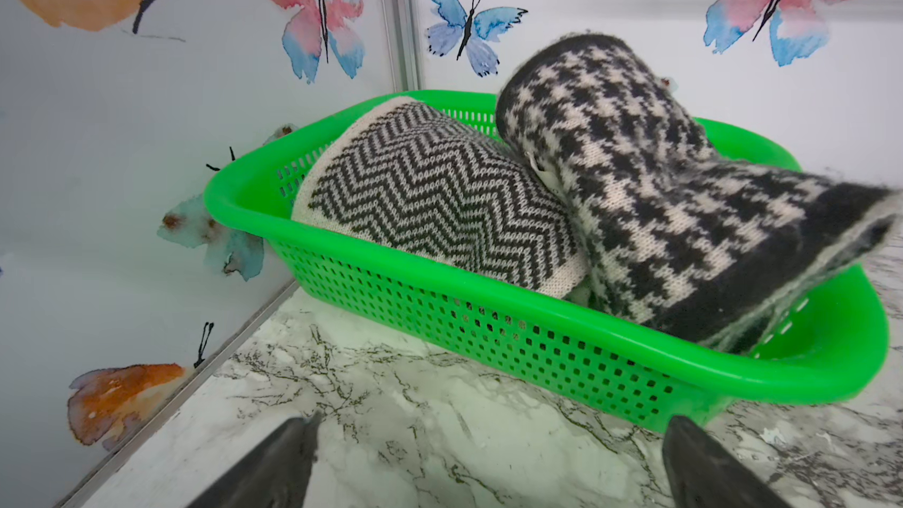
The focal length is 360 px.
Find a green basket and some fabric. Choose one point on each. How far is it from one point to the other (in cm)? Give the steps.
Green basket: at (586, 337), depth: about 14.2 cm
Fabric: at (710, 238), depth: about 15.8 cm
Offset across the image: about 7.0 cm
Depth offset = 15.8 - 14.2 = 1.6 cm
Total distance = sqrt(offset across the image^2 + depth offset^2) = sqrt(7.0^2 + 1.6^2) = 7.2 cm
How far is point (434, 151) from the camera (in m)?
0.261
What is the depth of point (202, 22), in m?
0.287
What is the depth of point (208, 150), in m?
0.307
